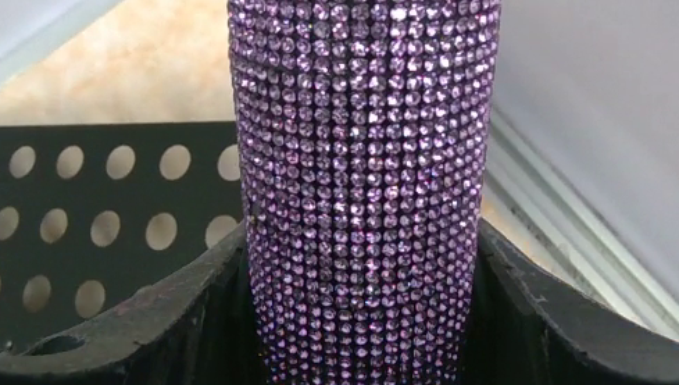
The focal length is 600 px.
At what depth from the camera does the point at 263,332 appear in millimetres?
107

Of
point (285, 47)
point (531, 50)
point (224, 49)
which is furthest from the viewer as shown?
point (224, 49)

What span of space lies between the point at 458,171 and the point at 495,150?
39.3 centimetres

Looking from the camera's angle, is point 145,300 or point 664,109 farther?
point 664,109

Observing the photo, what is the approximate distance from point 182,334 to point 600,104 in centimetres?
32.8

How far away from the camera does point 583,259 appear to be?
1.459 ft

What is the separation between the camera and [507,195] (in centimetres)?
46.0

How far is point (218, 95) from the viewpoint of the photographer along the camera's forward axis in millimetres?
494

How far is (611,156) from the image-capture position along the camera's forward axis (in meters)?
0.384

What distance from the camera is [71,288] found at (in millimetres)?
422

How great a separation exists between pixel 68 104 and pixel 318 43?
48.1 centimetres

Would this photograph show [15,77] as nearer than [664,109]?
No

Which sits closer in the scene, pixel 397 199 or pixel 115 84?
pixel 397 199

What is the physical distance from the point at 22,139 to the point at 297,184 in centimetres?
44.5

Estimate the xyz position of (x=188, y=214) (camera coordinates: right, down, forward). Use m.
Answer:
(-0.102, 0.014, 0.420)

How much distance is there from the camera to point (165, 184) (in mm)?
431

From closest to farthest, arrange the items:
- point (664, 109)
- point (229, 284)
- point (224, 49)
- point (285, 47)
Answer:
point (285, 47) → point (229, 284) → point (664, 109) → point (224, 49)

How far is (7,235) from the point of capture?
17.52 inches

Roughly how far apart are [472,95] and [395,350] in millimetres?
43

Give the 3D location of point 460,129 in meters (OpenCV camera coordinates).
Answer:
(0.018, -0.009, 0.089)

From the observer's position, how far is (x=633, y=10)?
0.863 ft

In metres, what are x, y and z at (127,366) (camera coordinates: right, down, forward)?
(-0.021, 0.018, 0.064)
